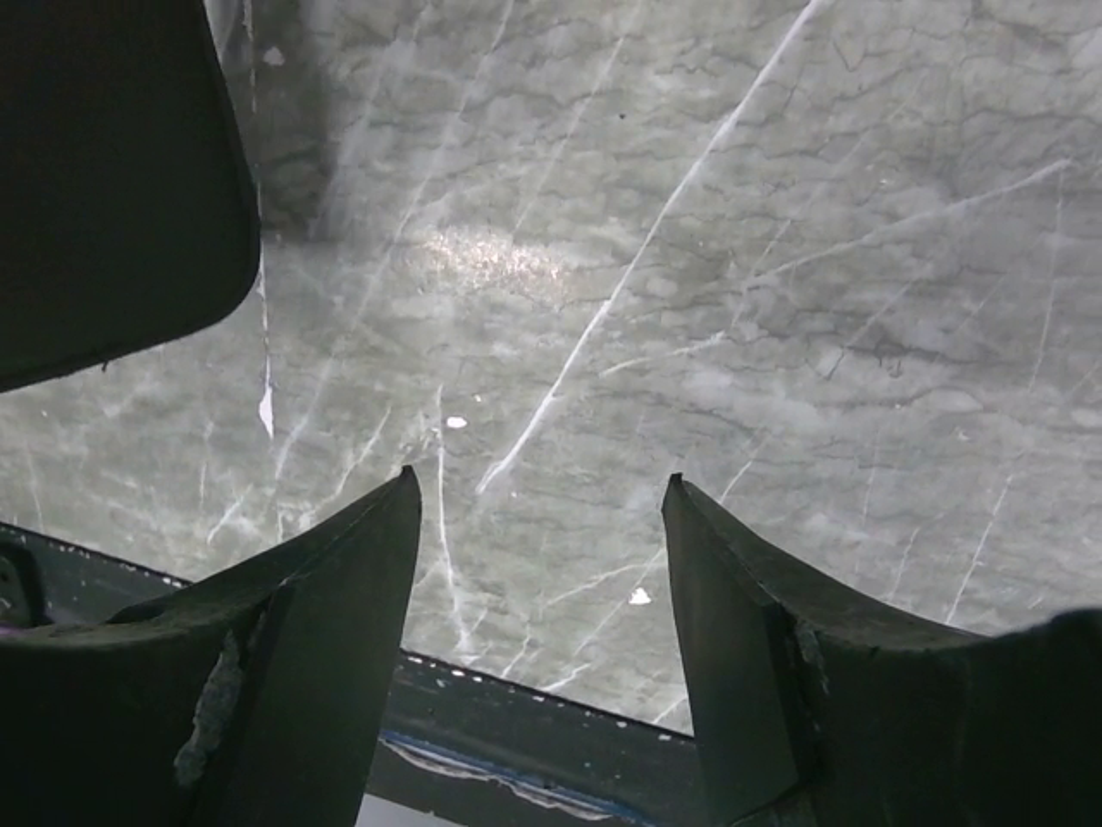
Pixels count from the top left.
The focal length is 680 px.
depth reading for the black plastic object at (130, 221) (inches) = 7.3
